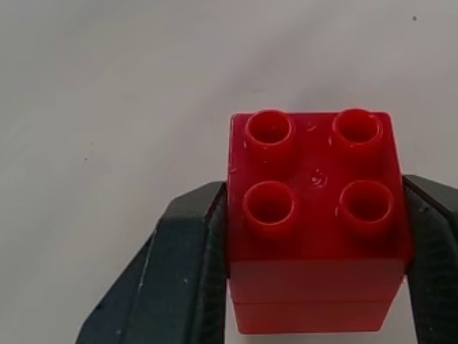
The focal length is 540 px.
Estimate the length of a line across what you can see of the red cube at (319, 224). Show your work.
Physical size ≈ 4.4 cm
Endpoints: (319, 112), (319, 332)
Size in pixels = 332 - 112 = 220 px
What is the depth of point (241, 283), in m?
0.091
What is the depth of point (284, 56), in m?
0.171
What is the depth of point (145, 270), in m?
0.068
